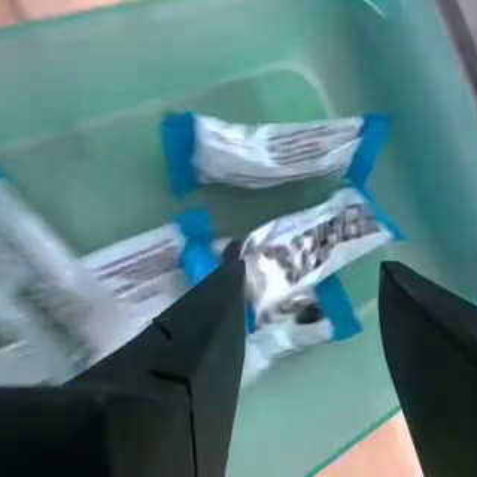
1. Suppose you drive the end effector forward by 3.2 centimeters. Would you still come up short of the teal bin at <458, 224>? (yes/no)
yes
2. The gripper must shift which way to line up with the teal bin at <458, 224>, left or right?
right
